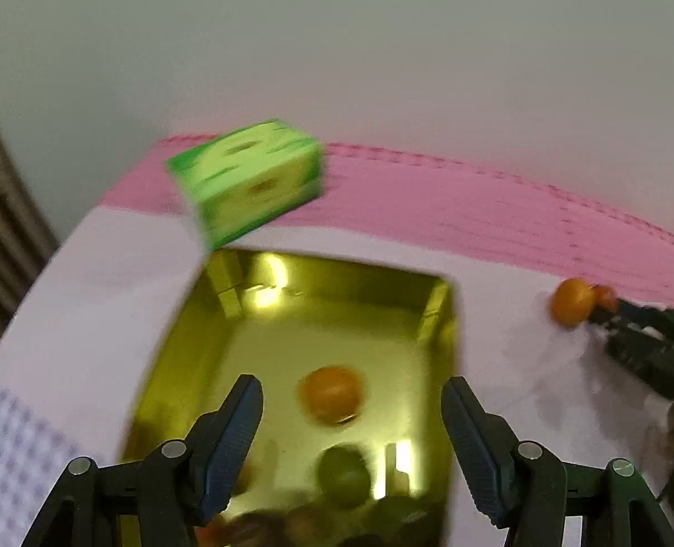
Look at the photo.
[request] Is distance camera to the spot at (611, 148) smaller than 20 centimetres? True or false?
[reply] False.
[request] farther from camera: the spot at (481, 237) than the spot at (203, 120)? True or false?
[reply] False.
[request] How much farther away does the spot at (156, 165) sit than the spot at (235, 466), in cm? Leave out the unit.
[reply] 33.0
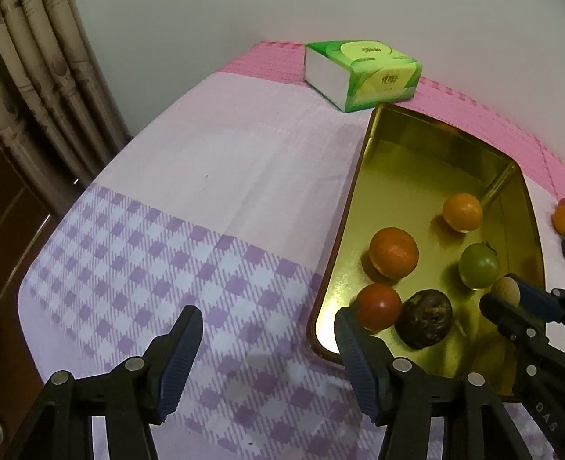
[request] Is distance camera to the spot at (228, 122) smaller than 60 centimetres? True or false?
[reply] True.
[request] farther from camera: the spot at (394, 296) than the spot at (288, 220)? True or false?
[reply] False.
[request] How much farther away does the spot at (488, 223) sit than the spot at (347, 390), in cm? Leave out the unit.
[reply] 6.9
